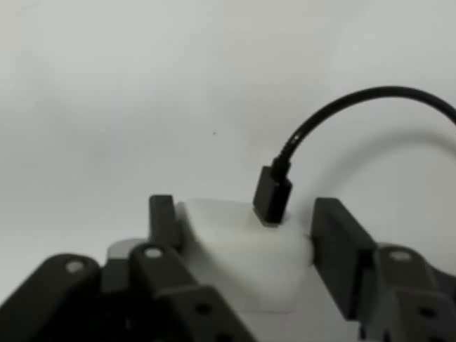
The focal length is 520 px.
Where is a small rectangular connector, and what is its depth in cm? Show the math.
Pixel: (276, 199)
Opposite edges: (263, 222), (277, 178)
Span in the image = √((277 - 263)² + (222 - 178)²) = 46 px
Real span ≈ 1.5 cm
Distance = focal length · real span / span in the image = 520 · 1.5 / 46 = 17.0 cm
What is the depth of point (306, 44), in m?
0.224
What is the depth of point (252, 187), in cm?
24.0
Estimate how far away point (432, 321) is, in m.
0.094
